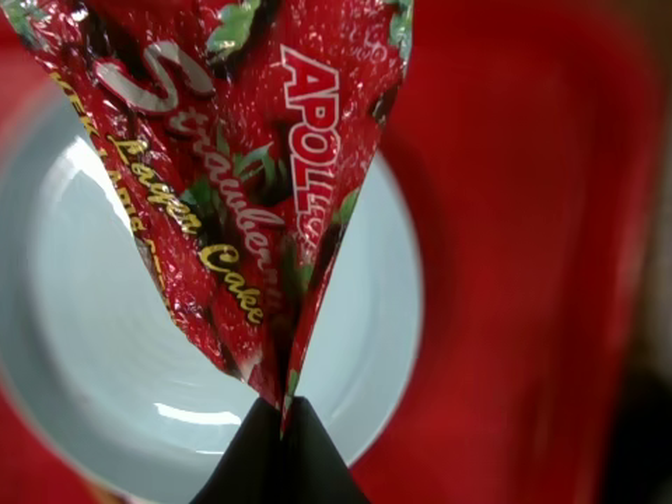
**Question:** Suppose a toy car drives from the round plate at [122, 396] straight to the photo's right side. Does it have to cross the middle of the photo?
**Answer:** yes

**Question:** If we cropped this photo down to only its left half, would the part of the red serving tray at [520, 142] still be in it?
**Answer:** no

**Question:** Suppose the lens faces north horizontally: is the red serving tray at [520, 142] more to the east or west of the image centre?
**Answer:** east

